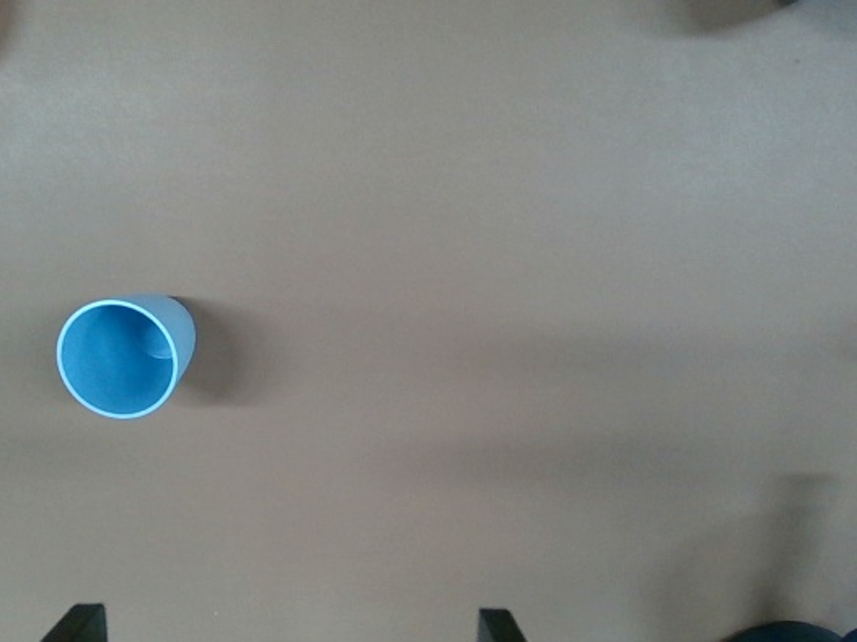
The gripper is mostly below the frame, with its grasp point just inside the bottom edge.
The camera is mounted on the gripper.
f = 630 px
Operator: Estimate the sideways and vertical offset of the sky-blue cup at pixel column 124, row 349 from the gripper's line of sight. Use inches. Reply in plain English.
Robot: The horizontal and vertical correction to target the sky-blue cup at pixel column 124, row 349 is 6.0 inches left and 2.2 inches up.
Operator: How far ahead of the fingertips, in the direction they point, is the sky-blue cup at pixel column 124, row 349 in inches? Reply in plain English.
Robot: The approach-axis offset between the TCP and the sky-blue cup at pixel column 124, row 349 is 13.0 inches.
